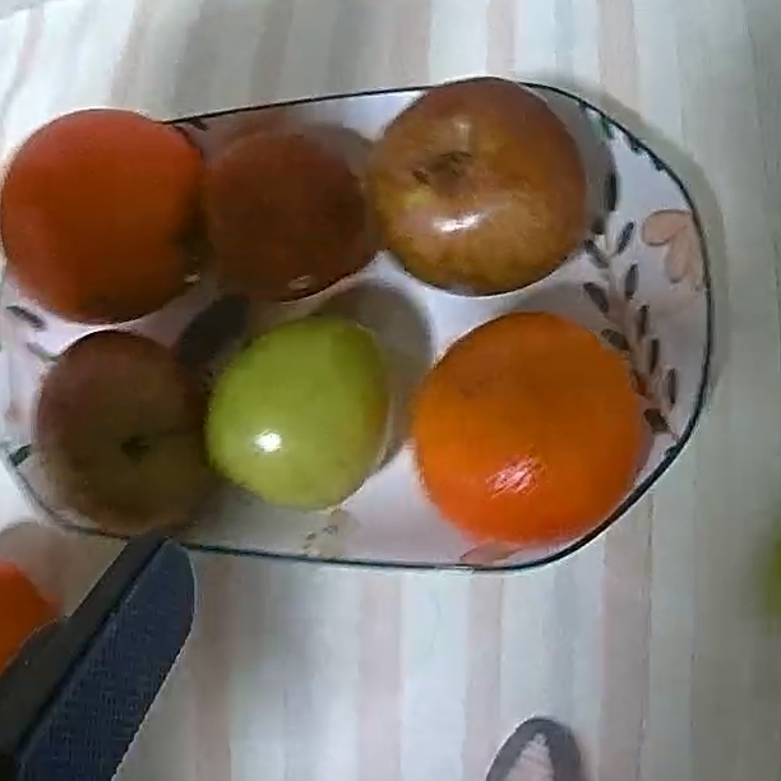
In this frame rotated by 180 degrees, is the green apple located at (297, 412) to the right or left of the brighter orange located at (531, 430)? Answer in JSON. Answer: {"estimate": "right"}
Would pulling the green apple toward the brighter orange located at (531, 430) mean dragging it to the left in the image? Answer in JSON. Answer: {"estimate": "no"}
